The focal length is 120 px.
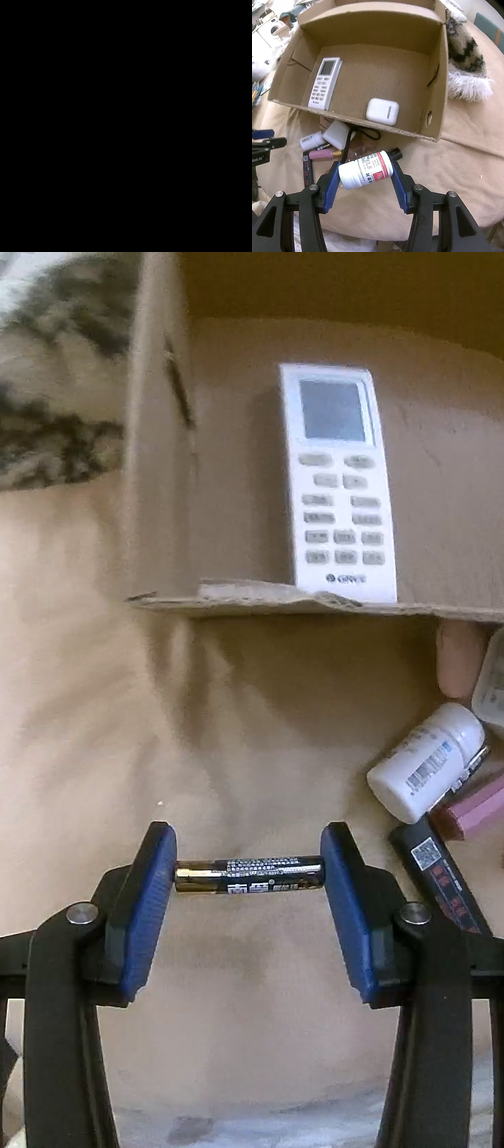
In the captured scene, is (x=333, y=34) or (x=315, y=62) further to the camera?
(x=315, y=62)

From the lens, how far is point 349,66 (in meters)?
0.25

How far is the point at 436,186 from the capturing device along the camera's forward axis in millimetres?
177

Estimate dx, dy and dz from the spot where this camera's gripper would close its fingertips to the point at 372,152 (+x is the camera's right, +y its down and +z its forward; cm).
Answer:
(0.2, 0.0, 8.0)

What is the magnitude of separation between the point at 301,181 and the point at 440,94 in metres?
0.29

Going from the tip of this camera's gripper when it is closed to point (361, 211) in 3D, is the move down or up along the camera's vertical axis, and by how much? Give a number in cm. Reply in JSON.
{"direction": "down", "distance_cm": 10.2}

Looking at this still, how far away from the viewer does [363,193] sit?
7.08 inches

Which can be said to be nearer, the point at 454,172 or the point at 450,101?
the point at 454,172

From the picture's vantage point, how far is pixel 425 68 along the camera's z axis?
0.23m

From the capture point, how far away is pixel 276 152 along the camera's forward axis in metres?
0.21

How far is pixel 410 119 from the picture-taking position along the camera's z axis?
0.721 feet

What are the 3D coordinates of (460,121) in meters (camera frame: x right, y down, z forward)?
(0.182, -0.013, 0.218)

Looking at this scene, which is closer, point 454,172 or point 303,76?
point 454,172

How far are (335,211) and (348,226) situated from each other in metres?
0.04

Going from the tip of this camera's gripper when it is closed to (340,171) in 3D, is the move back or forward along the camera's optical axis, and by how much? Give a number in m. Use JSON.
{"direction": "back", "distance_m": 0.027}

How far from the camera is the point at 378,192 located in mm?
180

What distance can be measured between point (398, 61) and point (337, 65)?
0.14 meters

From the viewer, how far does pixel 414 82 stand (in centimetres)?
22.8

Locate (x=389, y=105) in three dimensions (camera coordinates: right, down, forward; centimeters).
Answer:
(2.1, -3.6, 21.5)

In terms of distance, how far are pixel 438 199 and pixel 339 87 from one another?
0.855 feet

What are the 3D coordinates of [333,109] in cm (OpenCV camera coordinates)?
(-9.4, -3.5, 24.2)

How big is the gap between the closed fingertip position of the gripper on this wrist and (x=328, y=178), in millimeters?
52

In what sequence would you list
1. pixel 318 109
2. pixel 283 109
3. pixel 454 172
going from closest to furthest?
pixel 454 172 < pixel 318 109 < pixel 283 109

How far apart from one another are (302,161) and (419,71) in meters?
0.31

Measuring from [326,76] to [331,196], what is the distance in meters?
0.24

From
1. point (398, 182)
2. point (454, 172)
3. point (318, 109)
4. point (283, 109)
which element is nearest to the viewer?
point (398, 182)

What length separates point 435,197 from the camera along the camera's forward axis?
0.07 meters
